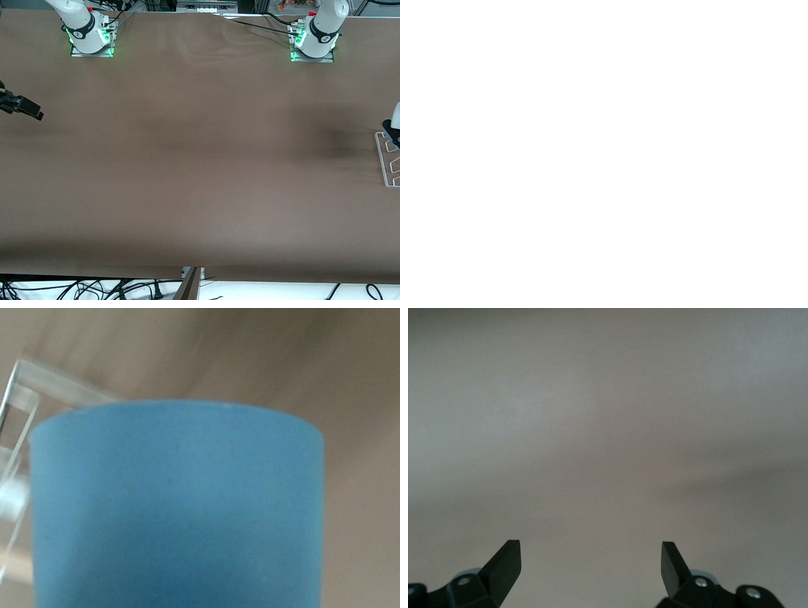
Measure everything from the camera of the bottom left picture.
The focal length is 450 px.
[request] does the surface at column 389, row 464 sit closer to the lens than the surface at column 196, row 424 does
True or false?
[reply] false
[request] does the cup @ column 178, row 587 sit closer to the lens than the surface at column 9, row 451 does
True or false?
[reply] true
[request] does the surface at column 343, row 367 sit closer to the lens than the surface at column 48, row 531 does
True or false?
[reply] false
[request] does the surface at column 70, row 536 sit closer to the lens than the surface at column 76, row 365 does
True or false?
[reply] true
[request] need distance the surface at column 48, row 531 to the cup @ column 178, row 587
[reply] about 1.3 inches
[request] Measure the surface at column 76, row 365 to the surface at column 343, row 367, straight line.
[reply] about 9.9 inches
